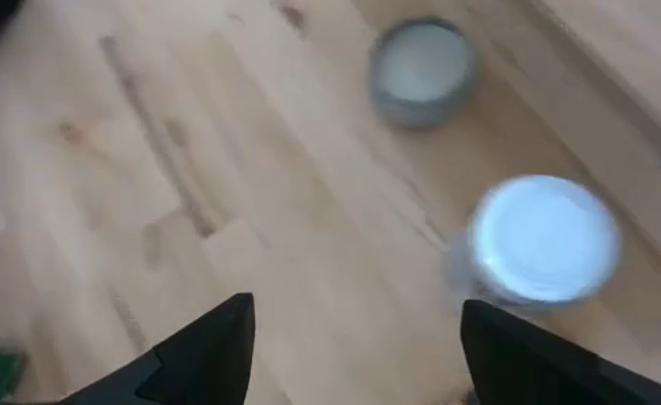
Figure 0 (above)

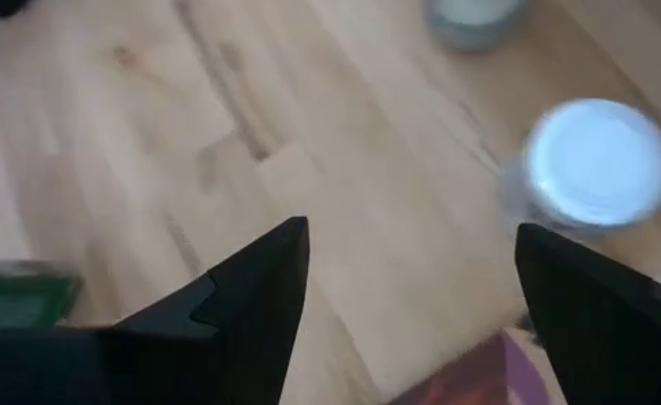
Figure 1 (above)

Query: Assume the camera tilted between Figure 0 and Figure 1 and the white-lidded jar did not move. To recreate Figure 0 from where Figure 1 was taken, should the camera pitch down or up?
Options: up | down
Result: up
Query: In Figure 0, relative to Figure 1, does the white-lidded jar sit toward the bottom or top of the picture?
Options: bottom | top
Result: bottom
